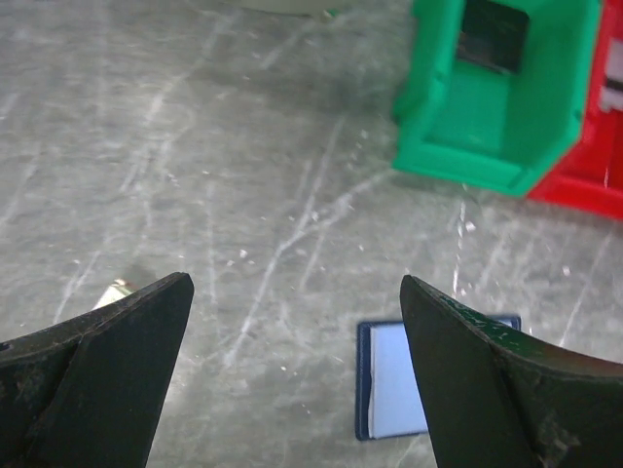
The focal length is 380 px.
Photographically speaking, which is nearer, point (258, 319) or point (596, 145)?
point (258, 319)

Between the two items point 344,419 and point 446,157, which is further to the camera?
point 344,419

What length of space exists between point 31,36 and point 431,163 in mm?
319

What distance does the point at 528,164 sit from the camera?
30.6 centimetres

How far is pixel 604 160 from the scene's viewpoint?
1.209ft

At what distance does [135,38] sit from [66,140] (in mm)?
96

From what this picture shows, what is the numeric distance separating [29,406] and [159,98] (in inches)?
10.96

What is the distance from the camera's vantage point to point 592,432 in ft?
0.184

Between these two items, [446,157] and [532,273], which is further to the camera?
[532,273]

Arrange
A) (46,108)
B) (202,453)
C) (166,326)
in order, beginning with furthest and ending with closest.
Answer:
(202,453)
(46,108)
(166,326)

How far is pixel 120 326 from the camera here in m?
0.100

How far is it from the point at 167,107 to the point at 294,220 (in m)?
0.135

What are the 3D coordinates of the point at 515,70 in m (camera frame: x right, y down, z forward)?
(0.182, -0.148, 0.336)

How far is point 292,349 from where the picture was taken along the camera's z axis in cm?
32.1

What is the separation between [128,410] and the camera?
10.5cm

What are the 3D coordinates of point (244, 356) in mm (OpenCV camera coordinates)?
(-54, 99, 315)

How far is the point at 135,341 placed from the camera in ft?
0.357

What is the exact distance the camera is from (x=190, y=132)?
0.304 m

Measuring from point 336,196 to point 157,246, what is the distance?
15.1 cm

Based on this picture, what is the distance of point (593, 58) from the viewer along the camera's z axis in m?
0.279

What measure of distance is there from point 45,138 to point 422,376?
1.021 ft

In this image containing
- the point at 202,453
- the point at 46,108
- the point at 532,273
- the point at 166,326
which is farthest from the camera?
the point at 532,273

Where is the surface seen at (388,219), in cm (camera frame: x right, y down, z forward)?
(6.9, -1.5, 33.4)
